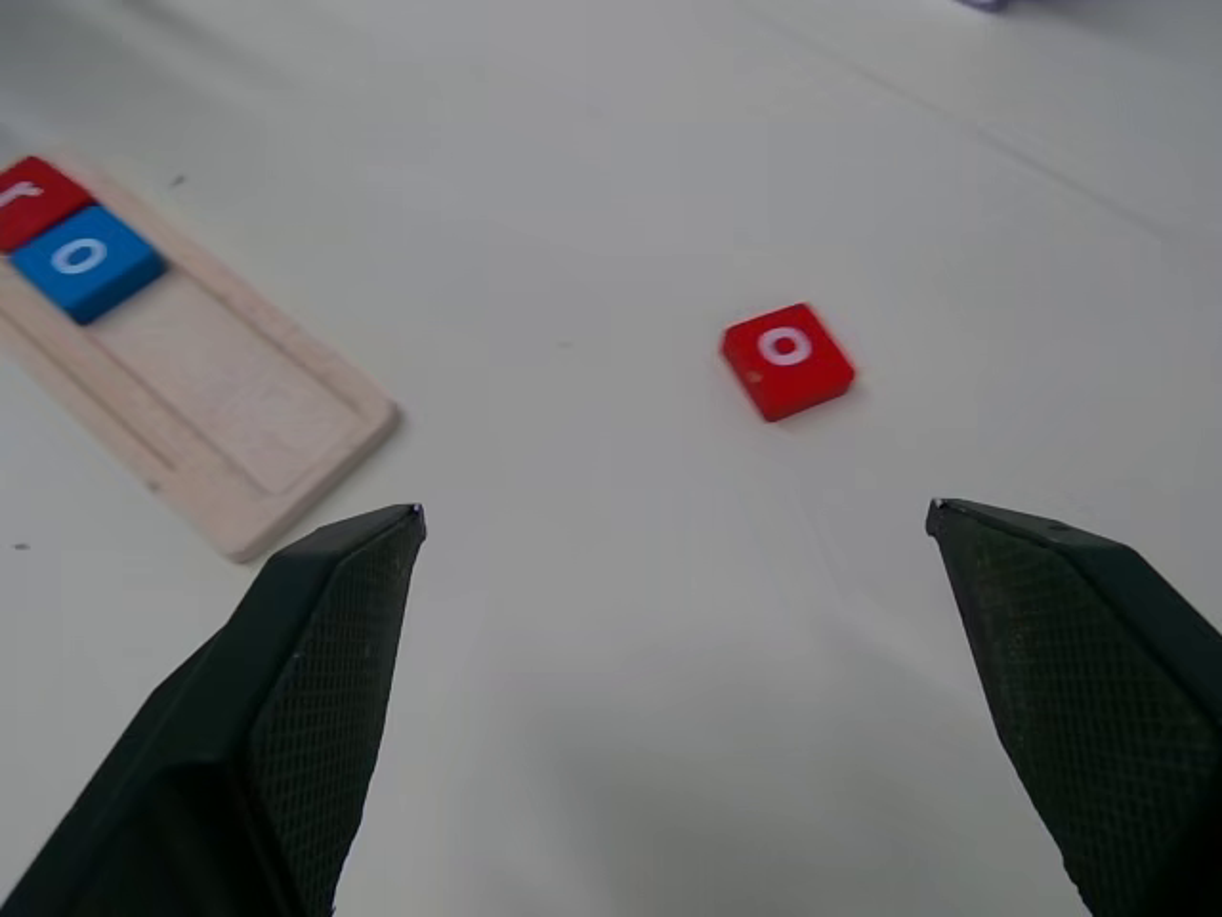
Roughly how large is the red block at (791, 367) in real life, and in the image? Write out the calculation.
Physical size ≈ 3.2 cm
Edge pixels: (759, 317), (815, 404)
Size in pixels = √((815 - 759)² + (404 - 317)²) = 103 px
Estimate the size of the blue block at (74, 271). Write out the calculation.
Physical size ≈ 3.3 cm
Edge pixels: (43, 293), (132, 234)
Size in pixels = √((132 - 43)² + (293 - 234)²) = 107 px
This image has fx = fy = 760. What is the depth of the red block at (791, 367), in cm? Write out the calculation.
Distance from the camera = focal length · physical size / size in pixels = 760 · 3.2 / 103 = 23.6 cm
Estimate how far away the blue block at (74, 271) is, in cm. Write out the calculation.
Distance from the camera = focal length · physical size / size in pixels = 760 · 3.3 / 107 = 23.4 cm
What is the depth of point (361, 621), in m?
0.078
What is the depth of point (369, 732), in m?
0.080
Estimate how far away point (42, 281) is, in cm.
24.3
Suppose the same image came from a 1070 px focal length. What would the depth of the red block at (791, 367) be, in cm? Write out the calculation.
Distance from the camera = focal length · physical size / size in pixels = 1070 · 3.2 / 103 = 33.2 cm
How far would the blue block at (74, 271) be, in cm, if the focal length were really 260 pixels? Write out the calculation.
Distance from the camera = focal length · physical size / size in pixels = 260 · 3.3 / 107 = 8.0 cm
